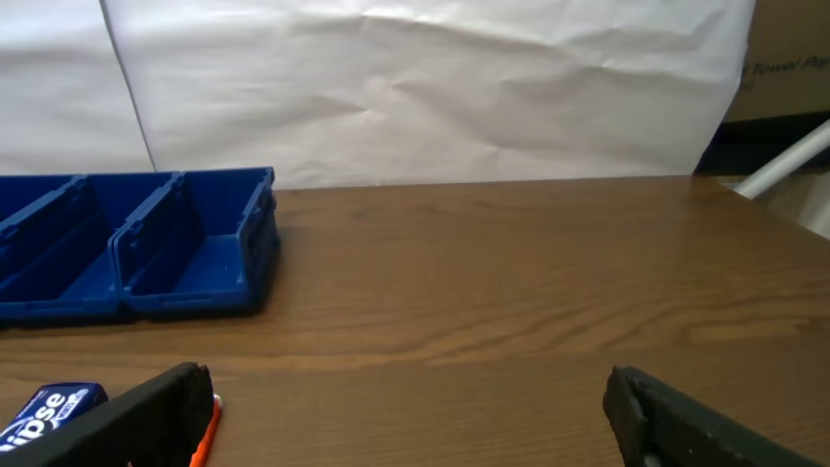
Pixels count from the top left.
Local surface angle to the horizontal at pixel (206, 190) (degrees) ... 88
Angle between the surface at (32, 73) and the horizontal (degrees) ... 89
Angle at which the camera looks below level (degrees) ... 29
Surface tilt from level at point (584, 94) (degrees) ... 87
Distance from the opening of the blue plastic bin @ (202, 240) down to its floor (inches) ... 3.2
